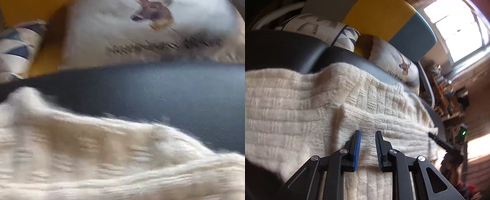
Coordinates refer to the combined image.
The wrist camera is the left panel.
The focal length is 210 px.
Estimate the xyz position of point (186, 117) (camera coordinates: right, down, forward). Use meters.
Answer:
(0.054, 0.014, 0.175)

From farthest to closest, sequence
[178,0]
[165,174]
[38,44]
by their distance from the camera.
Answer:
1. [38,44]
2. [178,0]
3. [165,174]

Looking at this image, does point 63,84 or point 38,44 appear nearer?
point 63,84

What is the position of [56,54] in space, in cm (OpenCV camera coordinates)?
(-18.4, -13.3, 57.1)

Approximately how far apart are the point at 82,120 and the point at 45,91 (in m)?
0.095

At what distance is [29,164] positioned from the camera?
0.148 meters

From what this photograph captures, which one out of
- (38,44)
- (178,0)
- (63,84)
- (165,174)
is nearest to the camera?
(165,174)

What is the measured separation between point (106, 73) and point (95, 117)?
0.192 feet

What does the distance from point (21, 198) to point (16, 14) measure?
0.700m

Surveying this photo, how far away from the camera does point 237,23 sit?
0.438 metres

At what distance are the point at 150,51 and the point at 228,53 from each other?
0.580ft

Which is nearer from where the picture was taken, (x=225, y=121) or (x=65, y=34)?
(x=225, y=121)

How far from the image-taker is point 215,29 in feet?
1.439

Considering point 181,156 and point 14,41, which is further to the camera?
point 14,41

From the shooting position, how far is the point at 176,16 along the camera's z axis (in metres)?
0.453

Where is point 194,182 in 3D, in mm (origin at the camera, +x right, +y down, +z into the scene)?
(41, 46, 110)

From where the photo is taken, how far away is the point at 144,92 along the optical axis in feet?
0.662

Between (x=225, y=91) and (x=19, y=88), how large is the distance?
0.230m

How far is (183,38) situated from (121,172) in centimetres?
38.9

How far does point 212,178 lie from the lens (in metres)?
0.108

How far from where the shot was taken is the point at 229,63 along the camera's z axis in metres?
0.221

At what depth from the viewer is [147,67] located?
0.226 meters

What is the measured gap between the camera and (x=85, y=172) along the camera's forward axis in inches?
5.45
